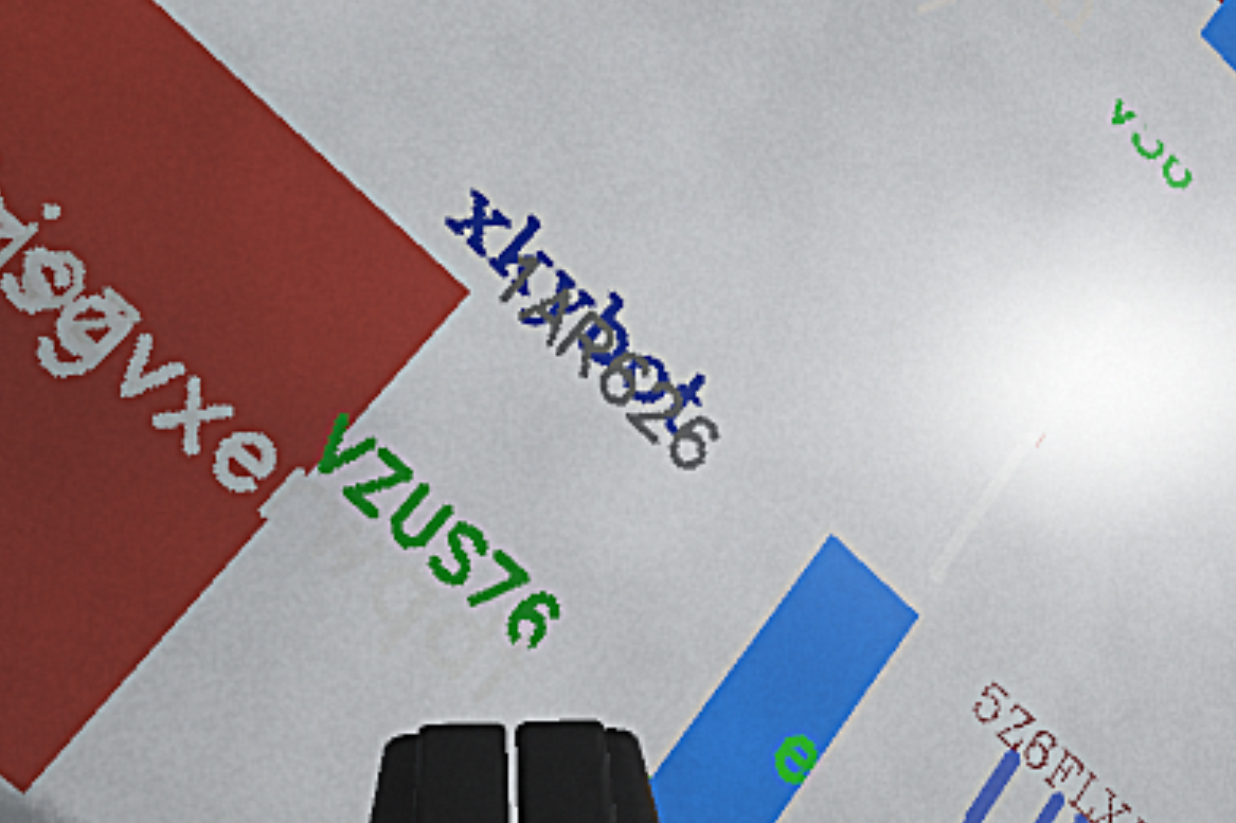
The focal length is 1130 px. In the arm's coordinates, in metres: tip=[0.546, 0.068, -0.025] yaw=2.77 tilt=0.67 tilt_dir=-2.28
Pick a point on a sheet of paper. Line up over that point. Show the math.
Sheet of paper: at (506, 363)
Spot straight below the gripper: (424, 699)
Error right in the picture ≈ 0.011 m
Error up in the picture ≈ 0.040 m
Picture right, in the arm's axes = (cos(yaw), sin(yaw)) = (cos(2.77), sin(2.77)) = (-0.932, 0.363)
Picture up, in the arm's axes = (-sin(yaw), cos(yaw)) = (-0.363, -0.932)
Move = error right · picture right + error up · picture up = 0.011 · (-0.932, 0.363) + 0.040 · (-0.363, -0.932) = (-0.025, -0.033) m
Goal = tip + move = (0.546, 0.068) + (-0.025, -0.033) = (0.521, 0.035) m
Length of the move = √((-0.025)² + (-0.033)²) = 0.041 m
Lined up before moving (within 0.02 m)? 0.041 ≥ 0.02, so no
